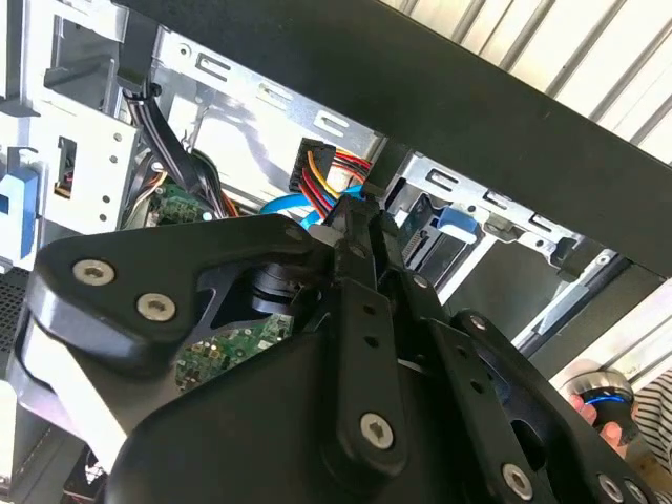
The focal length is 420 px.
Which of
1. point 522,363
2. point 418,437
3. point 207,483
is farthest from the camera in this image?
point 522,363

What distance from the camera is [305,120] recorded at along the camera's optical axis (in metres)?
0.149

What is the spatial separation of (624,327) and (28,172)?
1.594ft

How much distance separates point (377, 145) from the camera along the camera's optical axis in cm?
15.4

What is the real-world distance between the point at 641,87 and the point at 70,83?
352mm

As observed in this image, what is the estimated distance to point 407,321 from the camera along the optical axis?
0.114 m

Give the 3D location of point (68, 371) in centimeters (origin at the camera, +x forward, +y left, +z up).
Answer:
(6.9, 4.5, -2.1)

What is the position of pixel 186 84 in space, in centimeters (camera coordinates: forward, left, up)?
(25.1, 9.0, 10.0)

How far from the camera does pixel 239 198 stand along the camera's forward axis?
351mm

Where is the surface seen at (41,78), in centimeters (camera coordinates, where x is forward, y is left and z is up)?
(15.4, 11.0, 6.4)

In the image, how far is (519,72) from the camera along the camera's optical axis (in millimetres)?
293

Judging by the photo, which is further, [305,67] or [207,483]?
[305,67]

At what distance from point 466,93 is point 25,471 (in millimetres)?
432

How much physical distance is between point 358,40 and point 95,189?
0.412 feet

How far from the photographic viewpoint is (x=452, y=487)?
0.070m

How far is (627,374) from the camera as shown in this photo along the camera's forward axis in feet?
1.440

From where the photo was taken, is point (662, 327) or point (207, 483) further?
point (662, 327)

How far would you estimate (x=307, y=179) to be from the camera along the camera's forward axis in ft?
0.600

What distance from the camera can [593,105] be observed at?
0.300 meters

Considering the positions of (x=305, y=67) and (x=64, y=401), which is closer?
(x=64, y=401)

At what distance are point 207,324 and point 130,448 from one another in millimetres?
45

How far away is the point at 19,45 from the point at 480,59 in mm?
162

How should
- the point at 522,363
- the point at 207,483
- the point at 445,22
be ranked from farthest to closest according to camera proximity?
the point at 445,22 → the point at 522,363 → the point at 207,483
